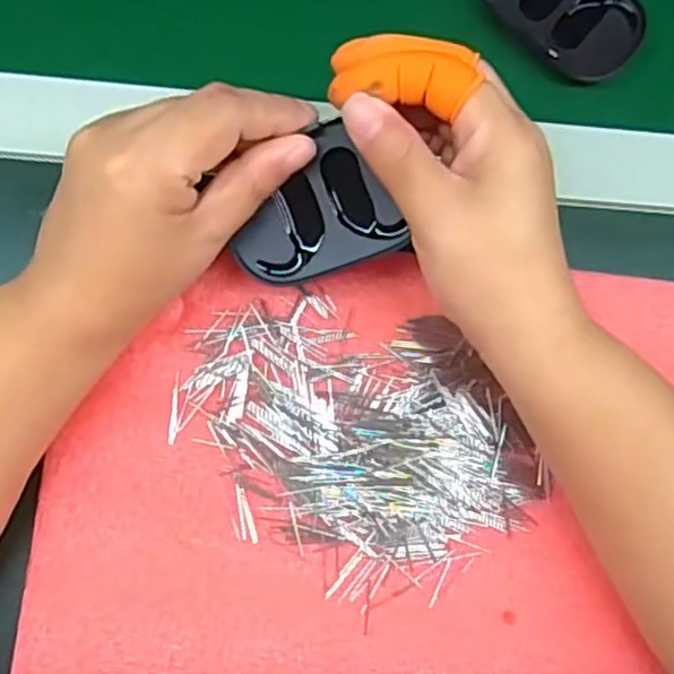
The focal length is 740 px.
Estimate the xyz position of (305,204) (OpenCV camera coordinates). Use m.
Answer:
(-0.013, -0.057, 0.321)

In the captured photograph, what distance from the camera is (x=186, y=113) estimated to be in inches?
10.68

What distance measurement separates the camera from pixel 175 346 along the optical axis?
0.350m

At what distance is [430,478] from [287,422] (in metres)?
0.073

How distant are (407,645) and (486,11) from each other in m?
0.320

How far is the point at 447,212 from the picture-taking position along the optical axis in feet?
0.908

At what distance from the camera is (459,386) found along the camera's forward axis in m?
0.354

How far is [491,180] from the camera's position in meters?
0.273

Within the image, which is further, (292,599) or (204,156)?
(292,599)

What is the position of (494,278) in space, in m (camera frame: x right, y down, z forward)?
(0.059, -0.022, 0.277)

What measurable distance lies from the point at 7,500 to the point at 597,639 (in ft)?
0.909

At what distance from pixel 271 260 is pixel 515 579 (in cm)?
18.8

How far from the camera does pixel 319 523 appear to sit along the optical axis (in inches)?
13.44

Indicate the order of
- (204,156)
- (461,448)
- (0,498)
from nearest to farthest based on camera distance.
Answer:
(204,156) < (0,498) < (461,448)

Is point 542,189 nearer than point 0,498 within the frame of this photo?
Yes

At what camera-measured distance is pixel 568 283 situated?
0.950 feet

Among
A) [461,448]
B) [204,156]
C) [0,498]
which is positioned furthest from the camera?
[461,448]

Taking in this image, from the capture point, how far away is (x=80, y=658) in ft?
1.084

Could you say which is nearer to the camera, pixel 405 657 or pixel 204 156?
pixel 204 156

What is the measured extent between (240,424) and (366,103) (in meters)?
0.154

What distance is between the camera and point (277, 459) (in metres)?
0.345

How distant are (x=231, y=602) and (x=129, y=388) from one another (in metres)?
0.109

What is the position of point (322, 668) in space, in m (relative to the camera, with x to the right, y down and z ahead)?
(-0.006, 0.152, 0.333)
